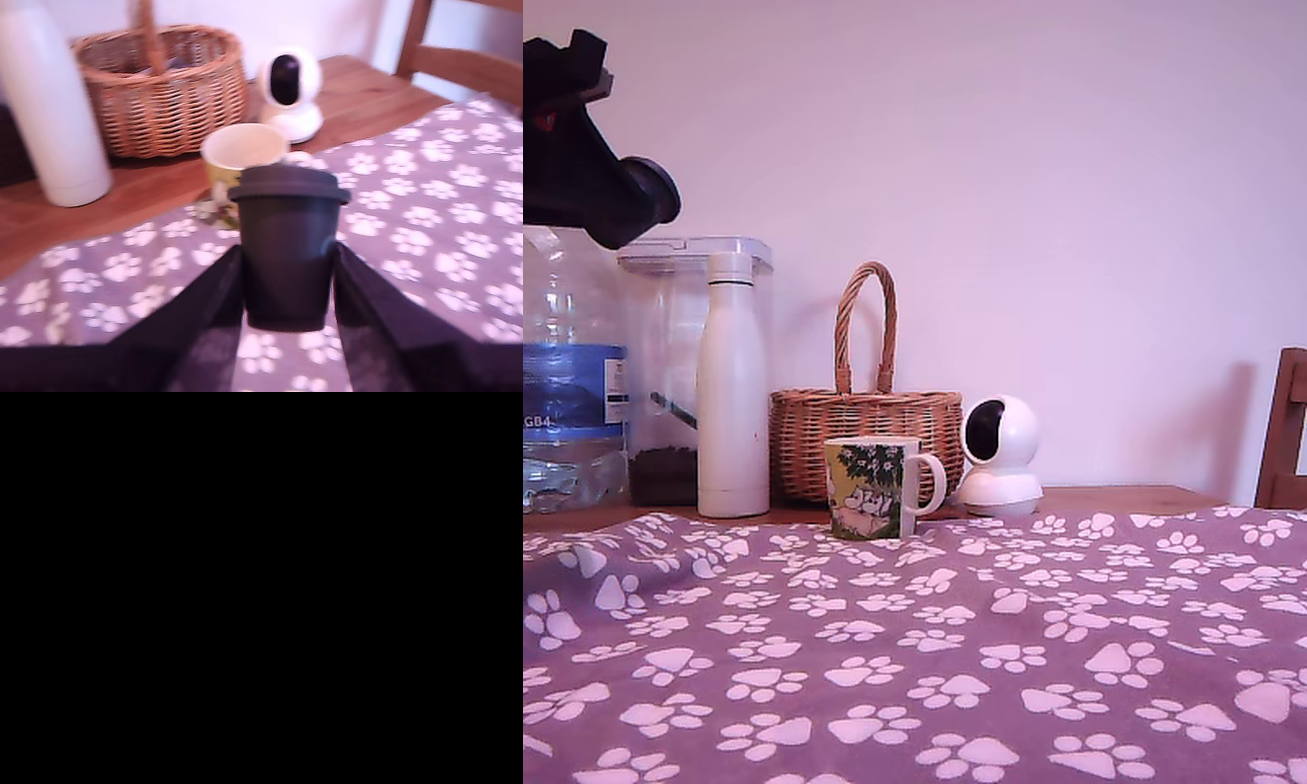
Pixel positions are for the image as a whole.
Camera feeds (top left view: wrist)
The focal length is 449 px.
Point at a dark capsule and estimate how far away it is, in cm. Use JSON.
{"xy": [287, 245], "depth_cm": 11.3}
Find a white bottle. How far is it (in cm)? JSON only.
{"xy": [43, 86], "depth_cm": 39.4}
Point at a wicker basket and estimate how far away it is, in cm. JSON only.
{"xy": [161, 86], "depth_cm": 48.9}
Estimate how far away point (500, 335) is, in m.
0.328
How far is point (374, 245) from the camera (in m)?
0.411
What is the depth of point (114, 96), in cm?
48.7
